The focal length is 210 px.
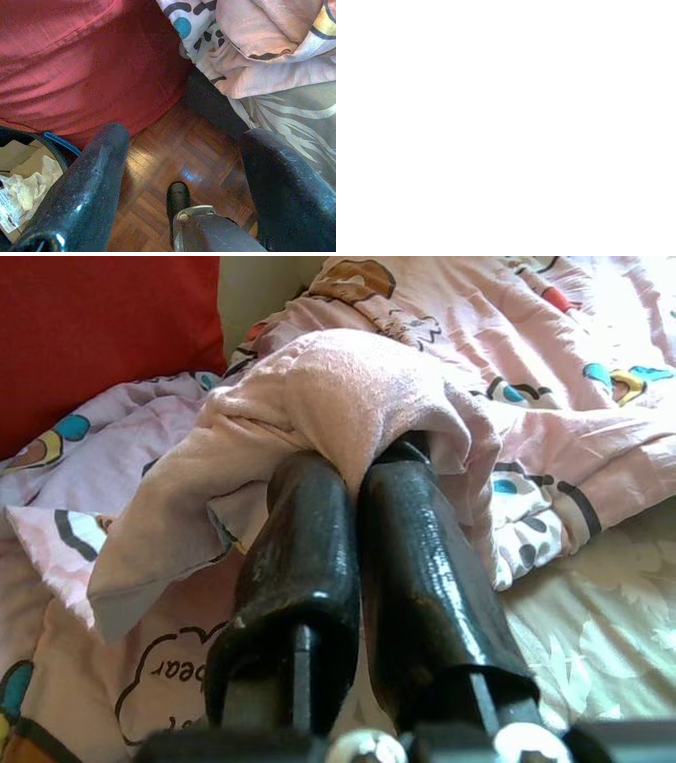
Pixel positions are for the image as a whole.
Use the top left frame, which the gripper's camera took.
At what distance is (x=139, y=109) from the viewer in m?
0.507

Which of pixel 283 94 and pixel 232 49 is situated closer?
pixel 232 49

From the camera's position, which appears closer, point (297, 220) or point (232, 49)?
point (297, 220)

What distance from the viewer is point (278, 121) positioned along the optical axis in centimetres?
36.5

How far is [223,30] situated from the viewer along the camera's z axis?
255 millimetres

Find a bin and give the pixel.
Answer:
(31, 172)

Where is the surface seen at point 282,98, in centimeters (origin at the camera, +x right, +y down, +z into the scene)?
(17.5, -4.1, 31.9)

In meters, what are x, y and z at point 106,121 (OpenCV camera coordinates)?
(-0.128, -0.009, 0.445)

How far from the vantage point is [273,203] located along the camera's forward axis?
7.2cm

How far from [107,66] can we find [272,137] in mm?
303

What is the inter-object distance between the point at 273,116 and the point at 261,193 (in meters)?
0.322

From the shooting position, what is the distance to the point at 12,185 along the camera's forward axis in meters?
0.497

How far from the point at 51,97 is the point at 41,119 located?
0.053m

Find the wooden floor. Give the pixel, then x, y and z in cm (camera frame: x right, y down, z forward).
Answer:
(173, 152), at (1.8, 8.7, 66.5)

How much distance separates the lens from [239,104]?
16.58 inches

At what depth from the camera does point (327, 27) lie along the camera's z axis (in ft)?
0.627

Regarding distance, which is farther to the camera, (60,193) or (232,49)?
(232,49)

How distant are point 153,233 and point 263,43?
57.9cm

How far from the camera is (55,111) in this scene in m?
0.329
